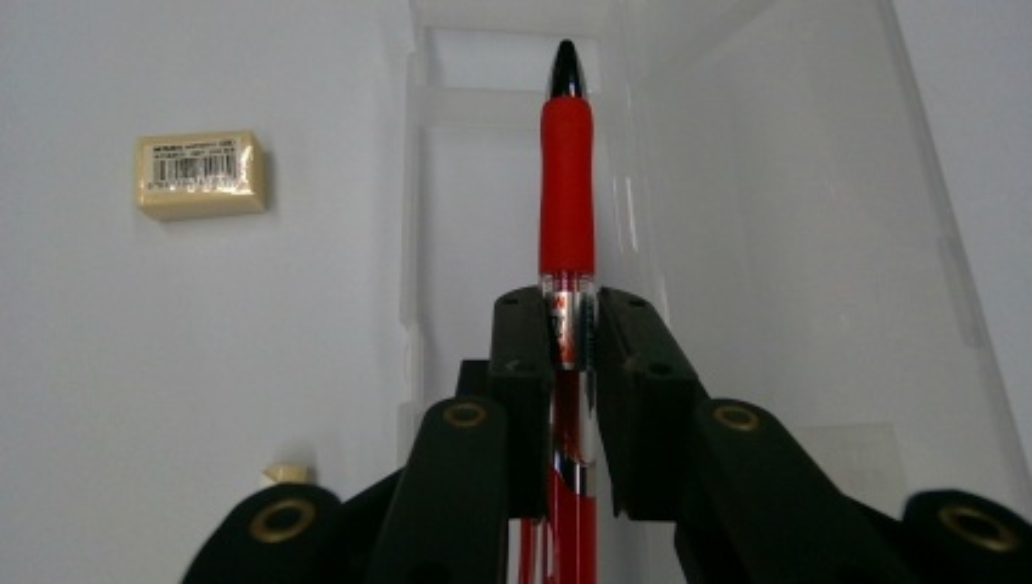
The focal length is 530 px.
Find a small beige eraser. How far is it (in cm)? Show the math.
Pixel: (198, 169)
Edge pixels: (196, 136), (202, 216)
Size in pixels = sqrt((202 - 196)**2 + (216 - 136)**2) = 80 px
Actual size ~ 2.4 cm
Distance from the camera = focal length * actual size / size in pixels = 530 * 2.4 / 80 = 15.9 cm
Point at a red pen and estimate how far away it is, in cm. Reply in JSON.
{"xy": [563, 246], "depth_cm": 8.8}
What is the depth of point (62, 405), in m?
0.144
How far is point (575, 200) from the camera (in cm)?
8.9
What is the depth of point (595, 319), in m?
0.091
